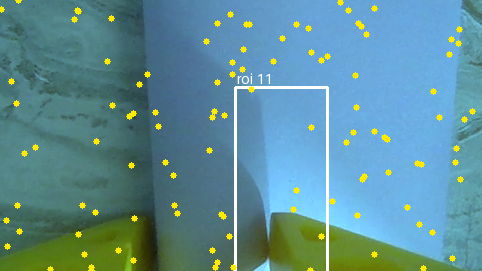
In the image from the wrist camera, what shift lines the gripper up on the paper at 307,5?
Right: 23 mm, up: 42 mm.
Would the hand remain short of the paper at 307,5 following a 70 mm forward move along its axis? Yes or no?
No.
